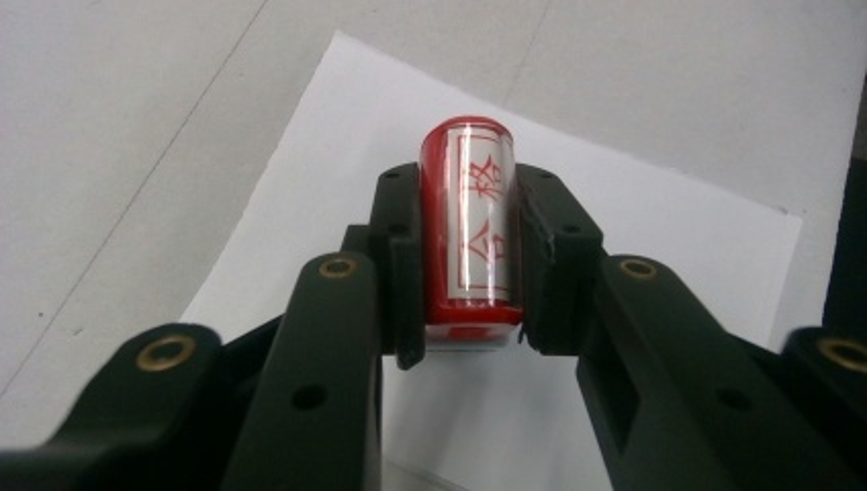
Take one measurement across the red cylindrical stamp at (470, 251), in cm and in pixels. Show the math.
Real size ≈ 5.2 cm
Opposite edges: (465, 117), (474, 340)
Apparent size = √((474 - 465)² + (340 - 117)²) = 223 px
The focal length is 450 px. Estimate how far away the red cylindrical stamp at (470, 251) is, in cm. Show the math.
Distance = focal length × real size / apparent size = 450 × 5.2 / 223 = 10.5 cm
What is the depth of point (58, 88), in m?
0.14
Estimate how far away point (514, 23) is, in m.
0.15
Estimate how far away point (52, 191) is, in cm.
13.4
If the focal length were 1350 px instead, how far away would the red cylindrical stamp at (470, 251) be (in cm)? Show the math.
Distance = focal length × real size / apparent size = 1350 × 5.2 / 223 = 31.5 cm
